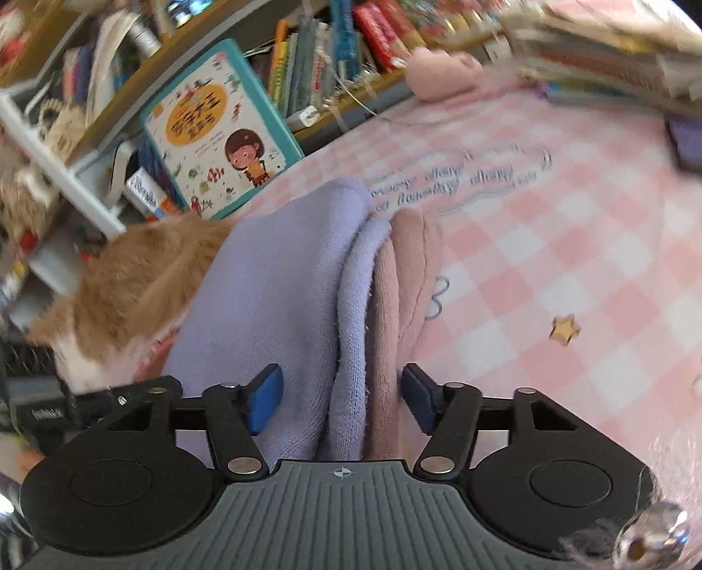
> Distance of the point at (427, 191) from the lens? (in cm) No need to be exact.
27 centimetres
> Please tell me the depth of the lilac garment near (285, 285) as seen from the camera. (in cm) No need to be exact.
16 centimetres
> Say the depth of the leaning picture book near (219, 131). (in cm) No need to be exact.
49 centimetres
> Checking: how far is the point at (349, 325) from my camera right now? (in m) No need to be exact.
0.12 metres
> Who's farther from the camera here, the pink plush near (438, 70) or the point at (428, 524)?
The pink plush near (438, 70)
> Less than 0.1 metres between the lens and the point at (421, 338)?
No
